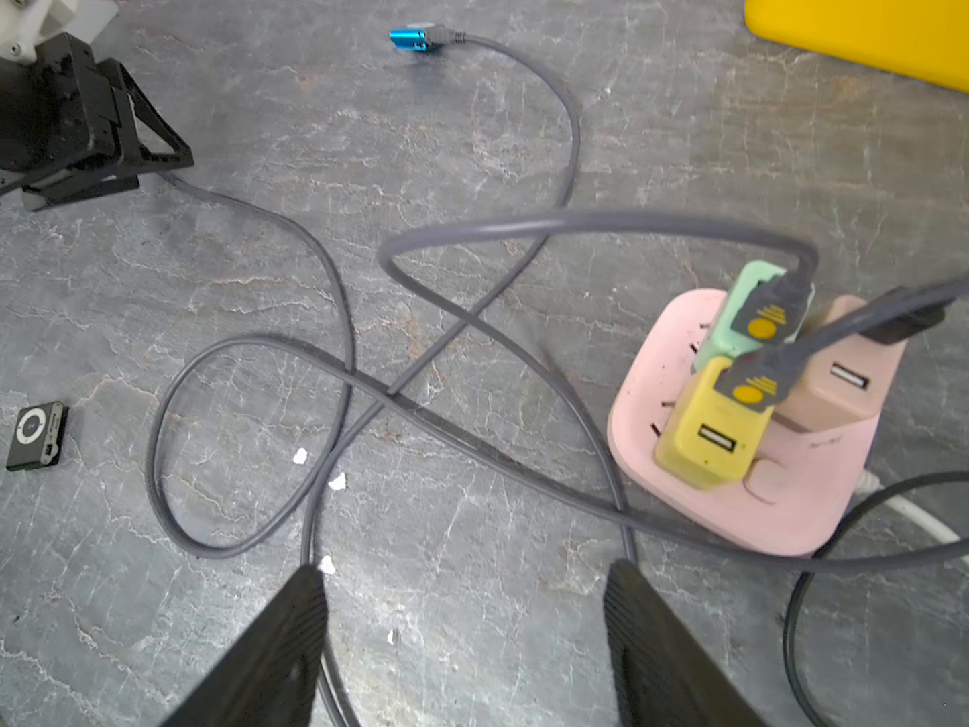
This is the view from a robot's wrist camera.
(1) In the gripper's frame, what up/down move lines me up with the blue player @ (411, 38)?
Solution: up: 0.123 meters
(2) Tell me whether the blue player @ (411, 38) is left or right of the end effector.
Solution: left
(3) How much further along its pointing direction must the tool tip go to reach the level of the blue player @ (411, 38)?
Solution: 0.343 meters
